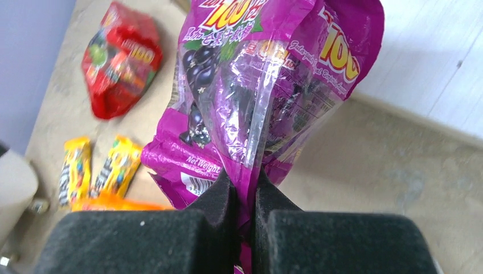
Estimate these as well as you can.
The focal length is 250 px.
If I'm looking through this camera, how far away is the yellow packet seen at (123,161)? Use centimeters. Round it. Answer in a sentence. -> The estimated depth of the yellow packet seen at (123,161) from the camera is 36 cm.
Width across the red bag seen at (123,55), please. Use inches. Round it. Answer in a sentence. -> The real width of the red bag seen at (123,55) is roughly 4 in.
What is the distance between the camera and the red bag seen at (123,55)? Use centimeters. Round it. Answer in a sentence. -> The estimated depth of the red bag seen at (123,55) from the camera is 37 cm.
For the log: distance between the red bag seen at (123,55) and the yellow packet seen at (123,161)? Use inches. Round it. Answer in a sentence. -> Taking depth into account, the red bag seen at (123,55) and the yellow packet seen at (123,161) are 6 in apart.
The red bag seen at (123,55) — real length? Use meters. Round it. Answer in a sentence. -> The estimate for the length of the red bag seen at (123,55) is 0.18 m.
